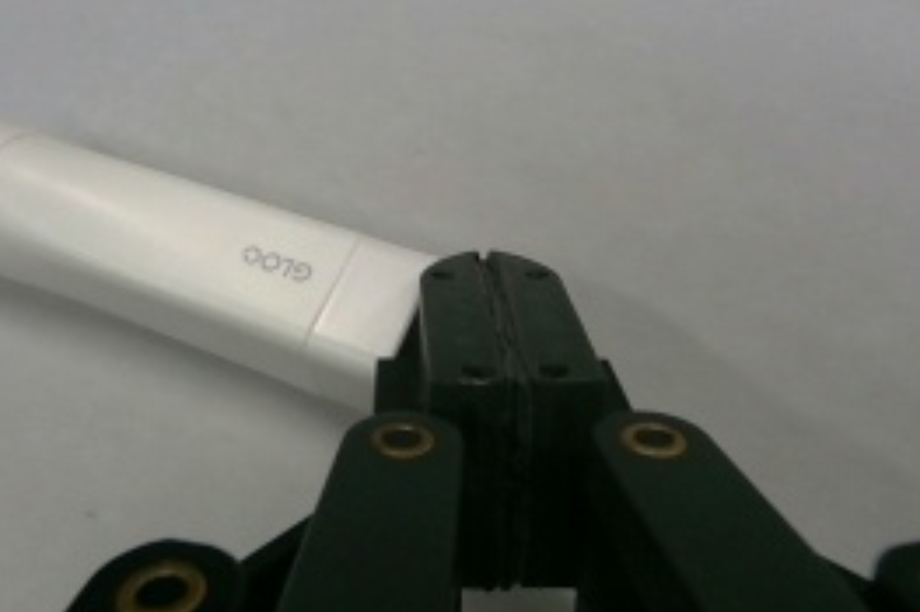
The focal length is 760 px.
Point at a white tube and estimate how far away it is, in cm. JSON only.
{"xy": [246, 278], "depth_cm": 9.3}
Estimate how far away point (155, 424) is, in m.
0.114
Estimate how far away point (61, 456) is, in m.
0.113
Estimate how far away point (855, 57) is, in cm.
13.4
